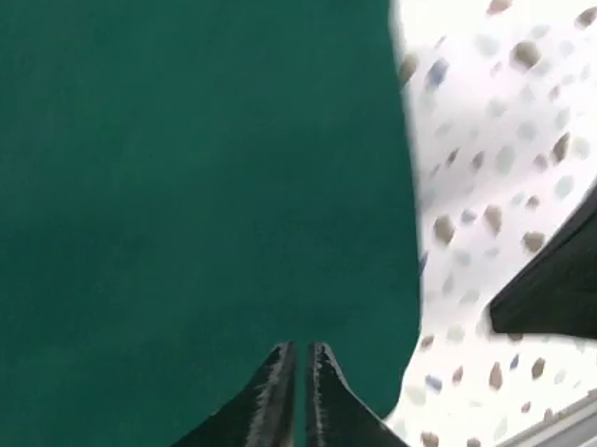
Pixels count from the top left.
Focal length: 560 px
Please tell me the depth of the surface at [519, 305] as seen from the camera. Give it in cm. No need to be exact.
approximately 24 cm
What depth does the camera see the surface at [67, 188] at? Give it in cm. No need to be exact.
approximately 24 cm
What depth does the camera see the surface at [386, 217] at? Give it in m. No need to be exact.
approximately 0.29 m
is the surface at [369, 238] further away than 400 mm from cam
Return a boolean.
false
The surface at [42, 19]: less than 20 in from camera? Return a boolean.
true
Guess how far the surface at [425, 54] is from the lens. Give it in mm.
approximately 342 mm
